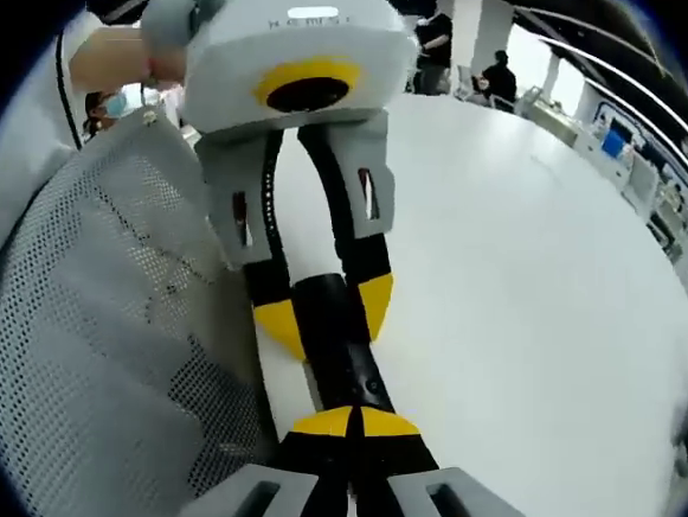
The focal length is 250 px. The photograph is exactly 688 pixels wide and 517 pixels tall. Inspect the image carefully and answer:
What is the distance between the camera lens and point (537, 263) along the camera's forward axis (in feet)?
0.691

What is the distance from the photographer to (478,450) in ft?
0.346

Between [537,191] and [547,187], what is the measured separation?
56mm

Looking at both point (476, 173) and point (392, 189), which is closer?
point (392, 189)

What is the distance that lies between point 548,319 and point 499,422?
112 mm

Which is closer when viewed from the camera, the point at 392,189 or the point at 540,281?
the point at 392,189

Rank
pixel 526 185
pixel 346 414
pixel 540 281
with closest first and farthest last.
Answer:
pixel 346 414, pixel 540 281, pixel 526 185

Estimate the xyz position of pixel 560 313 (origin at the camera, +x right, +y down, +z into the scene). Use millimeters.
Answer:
(207, 46, 169)

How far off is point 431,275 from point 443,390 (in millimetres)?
95

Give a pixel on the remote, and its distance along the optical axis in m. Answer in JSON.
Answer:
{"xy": [353, 368], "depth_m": 0.145}

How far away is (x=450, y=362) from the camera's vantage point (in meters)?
0.150

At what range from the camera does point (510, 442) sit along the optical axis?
10.4cm

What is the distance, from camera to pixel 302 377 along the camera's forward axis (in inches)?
5.75

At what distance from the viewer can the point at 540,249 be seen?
22.5cm

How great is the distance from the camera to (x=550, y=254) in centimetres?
22.1

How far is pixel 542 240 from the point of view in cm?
23.7

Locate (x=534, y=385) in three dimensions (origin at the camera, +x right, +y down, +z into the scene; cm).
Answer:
(14.3, 9.1, 12.9)

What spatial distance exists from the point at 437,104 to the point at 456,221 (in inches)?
25.23
